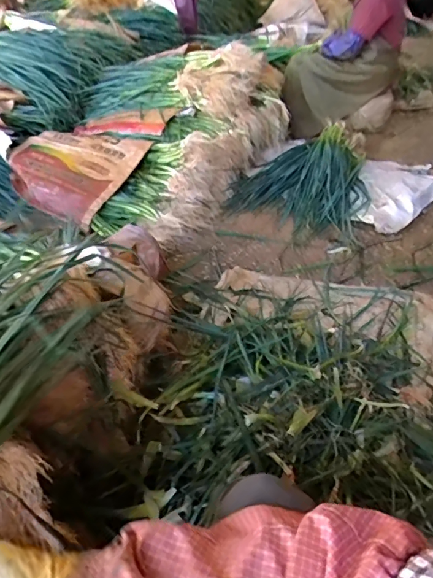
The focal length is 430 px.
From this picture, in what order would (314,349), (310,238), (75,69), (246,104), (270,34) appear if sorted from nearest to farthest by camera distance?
(314,349) < (310,238) < (246,104) < (75,69) < (270,34)

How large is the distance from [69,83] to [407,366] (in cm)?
184.7

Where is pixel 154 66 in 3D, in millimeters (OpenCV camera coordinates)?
(-262, -935, 1820)

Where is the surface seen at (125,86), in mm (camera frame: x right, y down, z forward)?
(-395, -880, 1879)

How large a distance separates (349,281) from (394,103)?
126.3cm

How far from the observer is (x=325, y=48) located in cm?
195.3

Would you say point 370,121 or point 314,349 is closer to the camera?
point 314,349

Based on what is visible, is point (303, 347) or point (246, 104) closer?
point (303, 347)

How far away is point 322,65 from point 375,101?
0.309 meters

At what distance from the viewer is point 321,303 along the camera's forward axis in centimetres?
126.7

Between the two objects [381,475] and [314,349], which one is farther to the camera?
[314,349]

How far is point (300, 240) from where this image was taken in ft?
4.953

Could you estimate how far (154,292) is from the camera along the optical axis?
0.966m

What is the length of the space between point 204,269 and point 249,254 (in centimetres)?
15.9

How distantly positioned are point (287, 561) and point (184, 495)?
49.0 centimetres

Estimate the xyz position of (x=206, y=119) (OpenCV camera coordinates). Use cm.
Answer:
(-4.0, -67.7, 172.9)

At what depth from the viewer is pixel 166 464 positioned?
795 mm

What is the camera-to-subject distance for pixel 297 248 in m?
1.485

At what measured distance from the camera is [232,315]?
1187 millimetres

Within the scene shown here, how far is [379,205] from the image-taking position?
167.7 centimetres

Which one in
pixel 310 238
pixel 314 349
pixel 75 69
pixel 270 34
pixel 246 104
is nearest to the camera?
pixel 314 349

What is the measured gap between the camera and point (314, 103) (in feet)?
7.053

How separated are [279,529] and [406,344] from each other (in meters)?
0.930
